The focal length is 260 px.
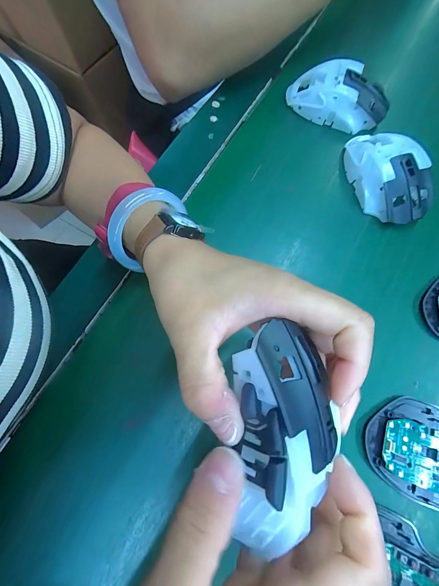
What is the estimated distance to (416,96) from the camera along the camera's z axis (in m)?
0.486

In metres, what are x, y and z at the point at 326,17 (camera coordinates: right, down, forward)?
(0.130, -0.335, 0.322)

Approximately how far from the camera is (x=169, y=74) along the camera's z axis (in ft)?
0.976

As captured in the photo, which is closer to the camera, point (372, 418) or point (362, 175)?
point (372, 418)

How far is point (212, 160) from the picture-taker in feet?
1.006

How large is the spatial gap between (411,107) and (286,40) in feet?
1.154

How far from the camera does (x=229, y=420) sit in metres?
0.113

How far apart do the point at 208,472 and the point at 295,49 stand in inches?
18.94

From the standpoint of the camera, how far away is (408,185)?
0.262m

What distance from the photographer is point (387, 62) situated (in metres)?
0.425

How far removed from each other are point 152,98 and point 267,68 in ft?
0.792

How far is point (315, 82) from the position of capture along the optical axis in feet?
0.999

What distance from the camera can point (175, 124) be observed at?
0.521 metres

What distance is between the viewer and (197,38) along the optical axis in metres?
0.278

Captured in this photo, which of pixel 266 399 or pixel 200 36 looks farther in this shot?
pixel 200 36

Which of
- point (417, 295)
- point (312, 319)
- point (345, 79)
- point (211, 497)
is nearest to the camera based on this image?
point (211, 497)

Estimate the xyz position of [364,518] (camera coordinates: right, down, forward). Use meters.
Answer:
(0.060, 0.093, 0.109)

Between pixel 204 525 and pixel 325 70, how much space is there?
0.414 m

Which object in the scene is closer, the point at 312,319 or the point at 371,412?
the point at 312,319

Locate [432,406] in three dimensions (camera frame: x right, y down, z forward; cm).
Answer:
(18.5, 9.9, 23.0)

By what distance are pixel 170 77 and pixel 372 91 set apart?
229mm

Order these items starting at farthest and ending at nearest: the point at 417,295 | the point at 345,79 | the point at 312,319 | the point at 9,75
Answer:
the point at 345,79 > the point at 417,295 > the point at 9,75 > the point at 312,319

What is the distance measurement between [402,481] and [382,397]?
0.206 ft
